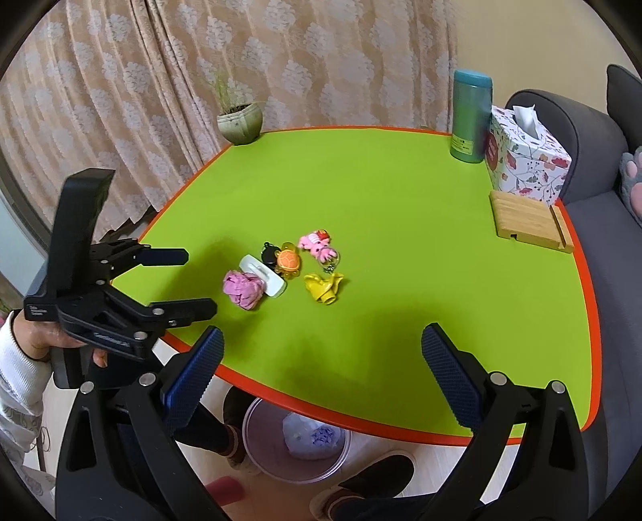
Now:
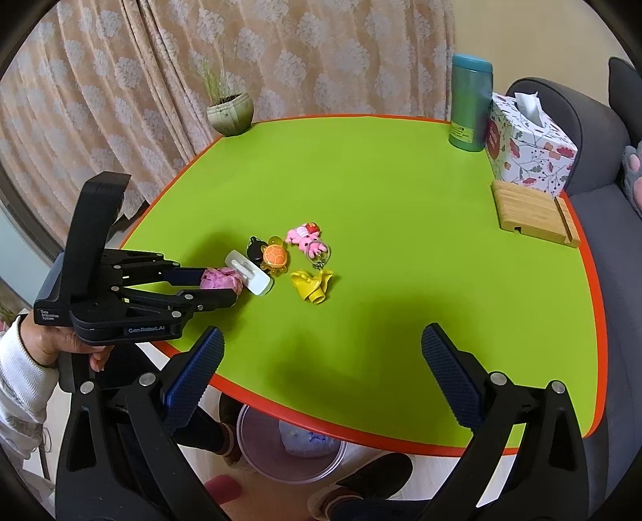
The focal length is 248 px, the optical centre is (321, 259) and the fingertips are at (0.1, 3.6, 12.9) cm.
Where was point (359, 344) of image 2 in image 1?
[366, 342]
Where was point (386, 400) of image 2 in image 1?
[391, 392]
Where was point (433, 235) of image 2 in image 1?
[435, 242]
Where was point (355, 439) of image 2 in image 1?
[363, 428]
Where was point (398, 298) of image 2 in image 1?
[402, 300]
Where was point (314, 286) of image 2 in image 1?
[325, 288]
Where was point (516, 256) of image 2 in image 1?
[511, 262]
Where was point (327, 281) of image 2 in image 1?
[338, 283]
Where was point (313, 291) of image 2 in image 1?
[325, 293]
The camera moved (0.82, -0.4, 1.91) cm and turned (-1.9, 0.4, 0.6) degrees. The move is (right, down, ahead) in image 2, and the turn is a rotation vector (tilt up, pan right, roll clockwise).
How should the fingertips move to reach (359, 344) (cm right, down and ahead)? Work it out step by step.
In image 1: (366, 342)
Lens distortion: small
Corrected for the turn = (366, 342) rotated by (1.9, -0.4, -0.6) degrees = (365, 332)
Disparity in y = 332 − 344 = -12 px
Pixels from centre = 332 − 259 = 73 px
Depth = (focal length × move down − pixels from centre × move ahead) ÷ disparity = (248 × (-0.4) − 73 × 1.91) ÷ (-12) = (-99.2 − 139.43) ÷ (-12) = -238.63 ÷ (-12) = 19.9 cm
Right of the camera ≈ 3.2 cm
Down from the camera ≈ 7.1 cm
From the fingertips = (right, down, depth) − fingertips = (3.2, 7.1, 19.9) − (0.1, 3.6, 12.9) = (3.1, 3.5, 7.0) cm
Between the fingers? no
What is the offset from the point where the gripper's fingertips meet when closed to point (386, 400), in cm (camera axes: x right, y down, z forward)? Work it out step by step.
In image 1: (391, 392)
Lens distortion: too large to triangulate
Depth by eye ≈ 15.7 cm
Right of the camera ≈ 4.8 cm
Down from the camera ≈ 10.4 cm
From the fingertips = (right, down, depth) − fingertips = (4.8, 10.4, 15.7) − (0.1, 3.6, 12.9) = (4.7, 6.8, 2.8) cm
Between the fingers? no
